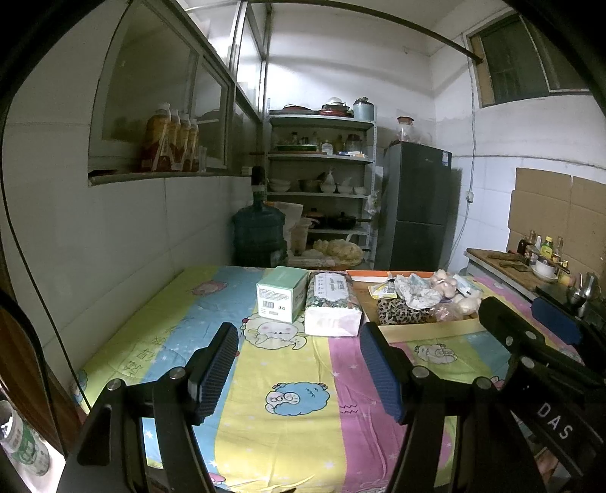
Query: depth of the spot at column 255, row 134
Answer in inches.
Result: 80 in.
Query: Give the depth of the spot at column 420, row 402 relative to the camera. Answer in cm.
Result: 6 cm.
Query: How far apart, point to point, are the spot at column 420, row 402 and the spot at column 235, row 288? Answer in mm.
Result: 487 mm.
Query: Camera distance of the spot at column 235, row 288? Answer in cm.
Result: 51 cm.
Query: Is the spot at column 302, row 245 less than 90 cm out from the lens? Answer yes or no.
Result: No.
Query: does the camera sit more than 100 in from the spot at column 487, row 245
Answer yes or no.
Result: No.
